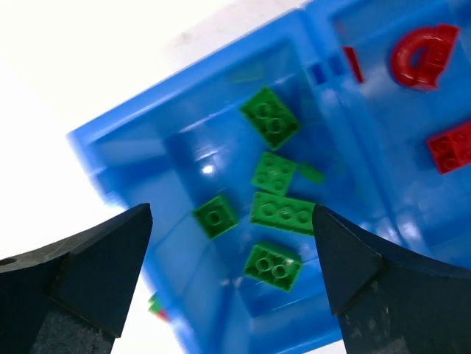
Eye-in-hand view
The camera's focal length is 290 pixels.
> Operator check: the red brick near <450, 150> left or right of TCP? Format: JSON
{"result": "right"}
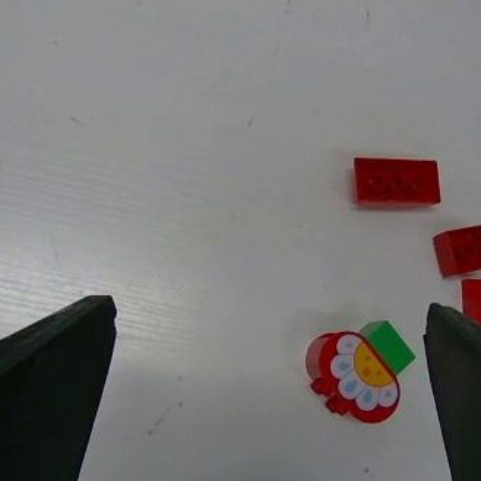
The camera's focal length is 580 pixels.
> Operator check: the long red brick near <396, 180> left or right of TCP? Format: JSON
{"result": "right"}
